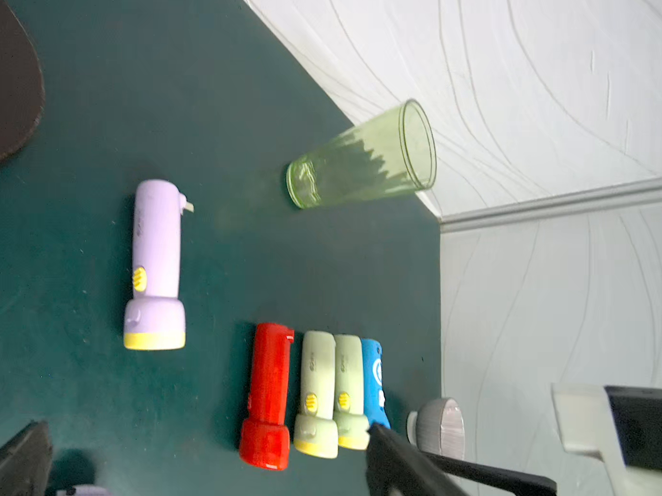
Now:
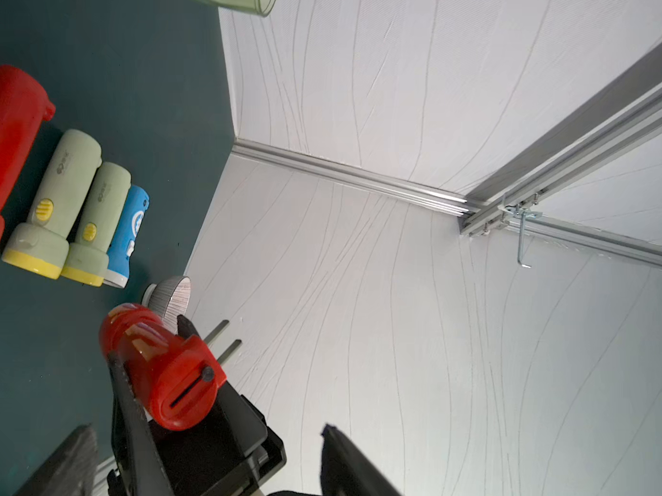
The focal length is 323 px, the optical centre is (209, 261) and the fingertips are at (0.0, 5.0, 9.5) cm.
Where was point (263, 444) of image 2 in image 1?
out of view
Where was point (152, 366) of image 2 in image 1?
out of view
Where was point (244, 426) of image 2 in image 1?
out of view
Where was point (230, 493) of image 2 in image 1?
out of view
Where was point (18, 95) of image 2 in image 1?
[272, 340]
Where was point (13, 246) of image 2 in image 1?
[299, 437]
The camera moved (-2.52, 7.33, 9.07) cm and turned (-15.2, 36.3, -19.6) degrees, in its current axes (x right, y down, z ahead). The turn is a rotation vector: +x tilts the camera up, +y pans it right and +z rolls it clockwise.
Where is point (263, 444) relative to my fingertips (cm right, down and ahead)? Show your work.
In image 1: out of view, so can't triangulate
Depth by eye ≈ 20.6 cm
Right of the camera ≈ 3.4 cm
Down from the camera ≈ 10.9 cm
Offset = (right, down, depth) - fingertips = (3.4, 10.9, 20.6) - (0.0, 5.0, 9.5) = (3.4, 5.9, 11.1) cm
Between the fingers? no
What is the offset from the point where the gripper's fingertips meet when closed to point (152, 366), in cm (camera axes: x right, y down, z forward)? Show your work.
In image 1: out of view, so can't triangulate
Depth by eye ≈ 16.0 cm
Right of the camera ≈ -2.9 cm
Down from the camera ≈ 4.9 cm
Offset = (right, down, depth) - fingertips = (-2.9, 4.9, 16.0) - (0.0, 5.0, 9.5) = (-2.9, -0.1, 6.5) cm
Between the fingers? no
